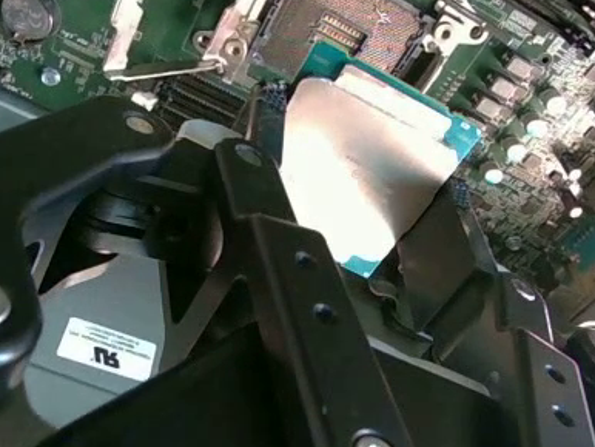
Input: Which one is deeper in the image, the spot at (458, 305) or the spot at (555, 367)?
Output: the spot at (458, 305)
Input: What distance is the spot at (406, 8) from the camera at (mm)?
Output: 233 mm
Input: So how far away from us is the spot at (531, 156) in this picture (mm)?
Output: 271 mm
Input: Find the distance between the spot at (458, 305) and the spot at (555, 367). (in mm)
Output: 33 mm
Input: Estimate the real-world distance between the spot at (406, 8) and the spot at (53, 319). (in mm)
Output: 170 mm
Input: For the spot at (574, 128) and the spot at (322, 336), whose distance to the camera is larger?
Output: the spot at (574, 128)
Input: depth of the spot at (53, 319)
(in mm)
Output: 198 mm
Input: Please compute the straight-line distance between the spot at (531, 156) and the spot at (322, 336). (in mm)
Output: 224 mm
